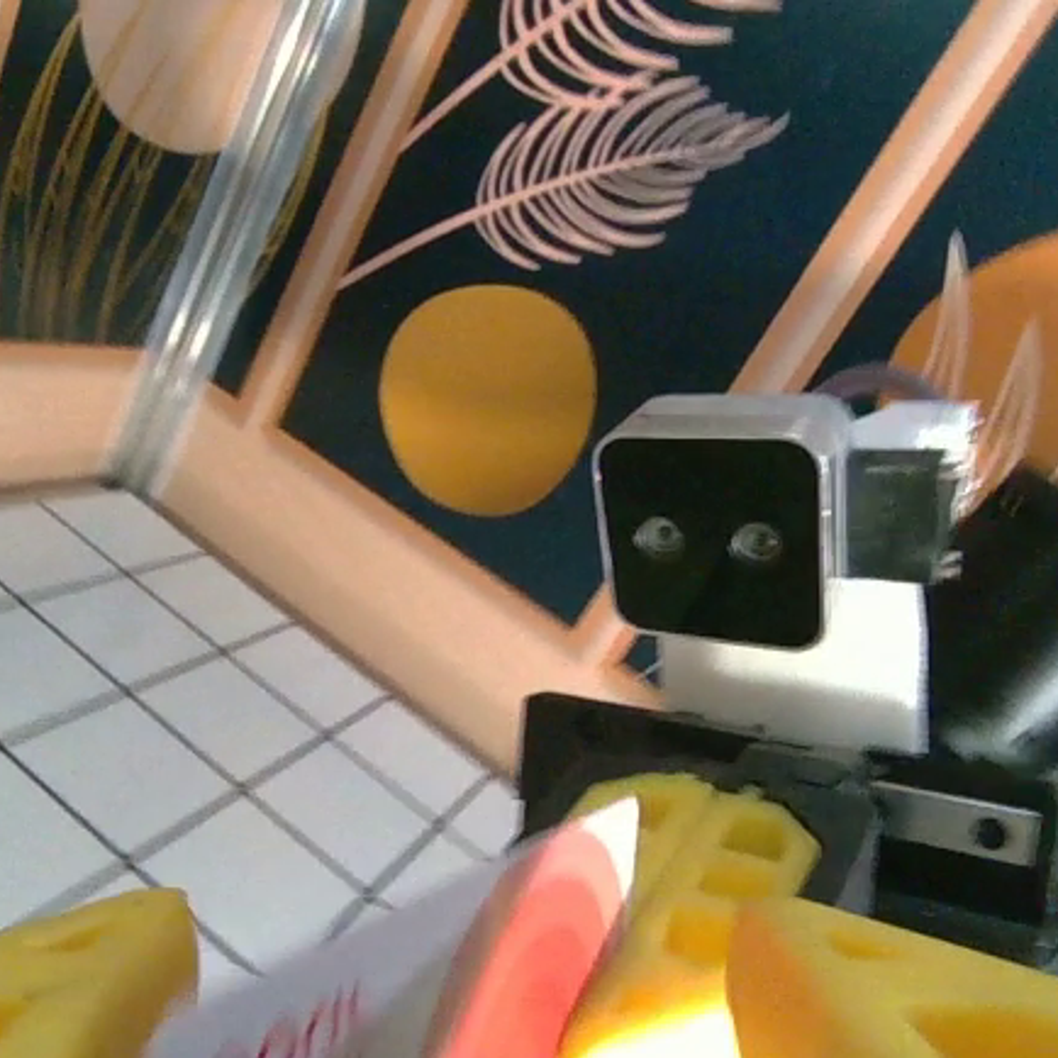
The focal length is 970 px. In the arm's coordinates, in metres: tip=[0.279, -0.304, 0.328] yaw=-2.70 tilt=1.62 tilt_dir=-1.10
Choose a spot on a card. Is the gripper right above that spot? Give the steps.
Card: pixel (405, 1027)
Where the gripper would land: (443, 966)
Offset right in the image ~ -0.002 m
Offset up in the image ~ -0.005 m
Image right, in the arm's axes = (cos(yaw), sin(yaw)) = (cos(-2.70), sin(-2.70)) = (-0.904, -0.427)
Image up, in the arm's axes = (-sin(yaw), cos(yaw)) = (0.427, -0.904)
Move = offset right * image right + offset up * image up = -0.002 * (-0.904, -0.427) + (-0.005) * (0.427, -0.904) = (0.000, 0.005) m
Goal = tip + move = (0.279, -0.304) + (0.000, 0.005) = (0.279, -0.299) m
Distance to move = sqrt(0.000**2 + 0.005**2) = 0.005 m
Lined up (within 0.02 m)? 0.005 < 0.02, so yes
